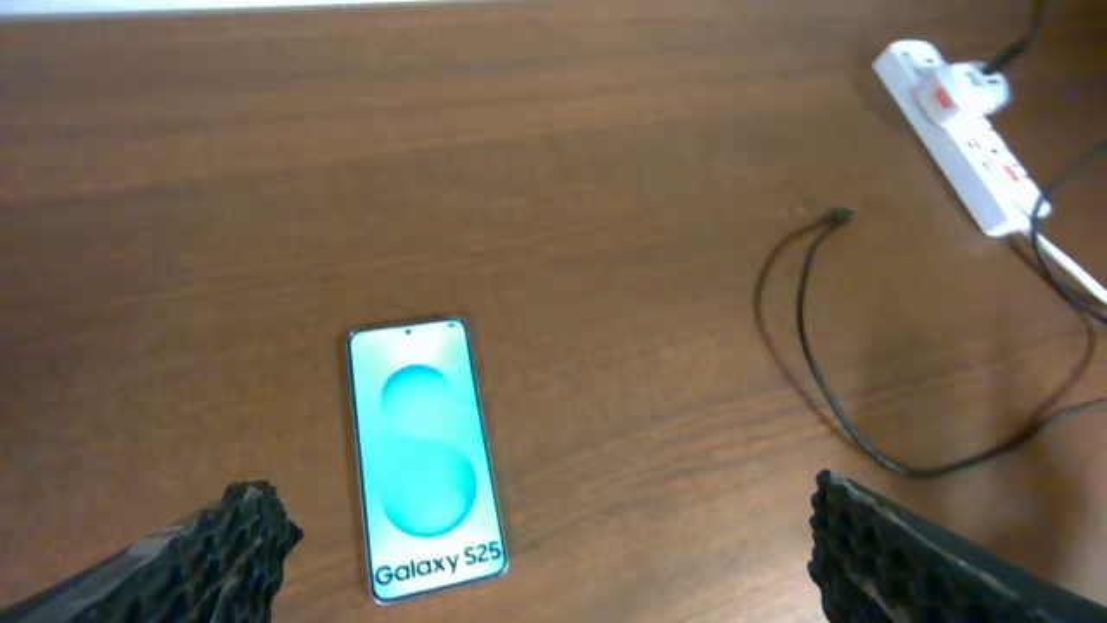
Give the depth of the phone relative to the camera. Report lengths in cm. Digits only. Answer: 29.1
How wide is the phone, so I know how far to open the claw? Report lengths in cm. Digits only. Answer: 6.9
